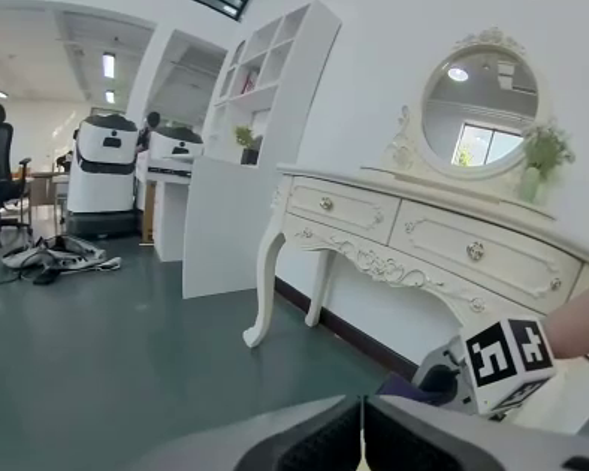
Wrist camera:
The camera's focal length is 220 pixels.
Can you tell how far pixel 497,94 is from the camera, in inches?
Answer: ~23.7 in
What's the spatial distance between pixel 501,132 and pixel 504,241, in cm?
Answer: ~61.8 cm
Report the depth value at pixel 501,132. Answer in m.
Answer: ~0.591 m
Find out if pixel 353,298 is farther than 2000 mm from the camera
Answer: no
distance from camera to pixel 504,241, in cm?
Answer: ~29.7 cm
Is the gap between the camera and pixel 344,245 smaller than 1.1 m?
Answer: yes
